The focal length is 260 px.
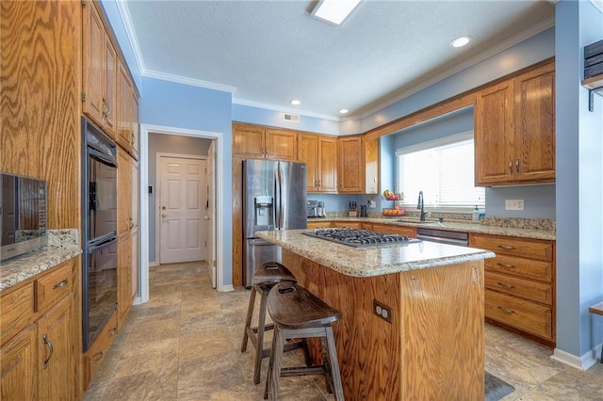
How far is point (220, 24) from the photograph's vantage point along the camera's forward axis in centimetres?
232

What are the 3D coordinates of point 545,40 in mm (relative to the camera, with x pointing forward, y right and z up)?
(2275, 2095, 1382)

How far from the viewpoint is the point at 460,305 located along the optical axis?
1.29 metres

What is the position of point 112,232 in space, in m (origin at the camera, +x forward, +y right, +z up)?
(1.96, -1.40, -0.23)

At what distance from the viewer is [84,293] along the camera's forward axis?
1451 mm

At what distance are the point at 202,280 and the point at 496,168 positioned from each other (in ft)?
12.9

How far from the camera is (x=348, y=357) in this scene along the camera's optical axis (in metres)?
1.46

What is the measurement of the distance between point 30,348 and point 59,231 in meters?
0.61

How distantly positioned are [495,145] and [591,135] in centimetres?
72

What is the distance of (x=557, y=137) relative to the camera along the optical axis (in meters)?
1.95

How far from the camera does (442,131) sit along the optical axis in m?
3.68

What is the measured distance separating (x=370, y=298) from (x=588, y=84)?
2161mm

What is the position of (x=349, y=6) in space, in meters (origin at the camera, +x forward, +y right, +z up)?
(2.05, 0.37, 1.51)

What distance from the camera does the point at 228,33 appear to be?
2.43 m

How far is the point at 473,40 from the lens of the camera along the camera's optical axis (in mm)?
2523

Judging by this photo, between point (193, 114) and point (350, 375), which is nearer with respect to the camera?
point (350, 375)

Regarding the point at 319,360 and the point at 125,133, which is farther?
the point at 125,133

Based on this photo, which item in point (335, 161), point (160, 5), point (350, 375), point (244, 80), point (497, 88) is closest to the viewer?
point (350, 375)

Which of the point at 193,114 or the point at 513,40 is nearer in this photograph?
the point at 513,40

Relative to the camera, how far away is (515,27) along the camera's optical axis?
234 cm

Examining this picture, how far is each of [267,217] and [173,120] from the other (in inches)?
66.9

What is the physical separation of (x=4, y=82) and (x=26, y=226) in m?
0.72

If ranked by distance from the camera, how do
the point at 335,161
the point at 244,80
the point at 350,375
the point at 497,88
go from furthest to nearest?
the point at 335,161 > the point at 244,80 > the point at 497,88 > the point at 350,375
